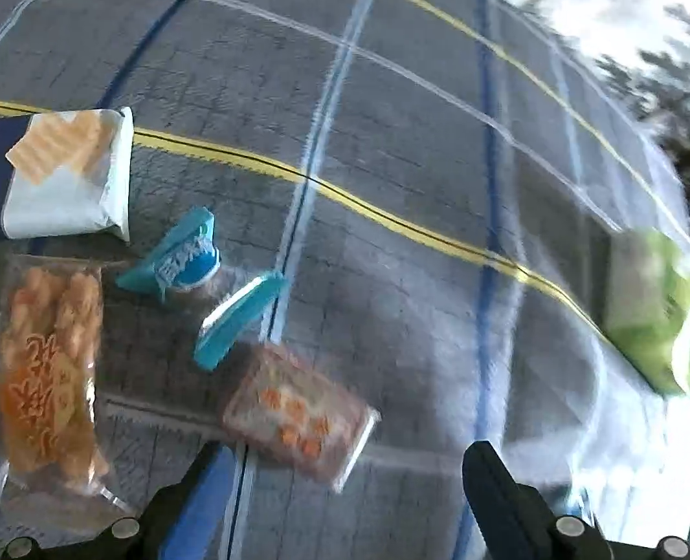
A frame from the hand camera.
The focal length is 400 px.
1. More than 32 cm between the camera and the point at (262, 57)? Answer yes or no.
no
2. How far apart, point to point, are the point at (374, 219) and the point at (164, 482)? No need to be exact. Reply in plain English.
A straight line from the point at (374, 219) to the point at (164, 482) would be 14 cm long.
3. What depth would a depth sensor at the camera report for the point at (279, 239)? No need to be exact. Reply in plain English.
As far as I can tell, the point at (279, 239) is 16 cm from the camera.
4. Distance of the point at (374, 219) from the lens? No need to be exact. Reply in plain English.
As far as I can tell, the point at (374, 219) is 19 cm from the camera.
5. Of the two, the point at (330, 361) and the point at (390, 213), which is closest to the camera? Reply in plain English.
Between the point at (390, 213) and the point at (330, 361), the nearer to the camera turns out to be the point at (330, 361).
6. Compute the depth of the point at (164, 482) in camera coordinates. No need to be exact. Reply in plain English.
The distance between the lens and the point at (164, 482) is 12 cm.
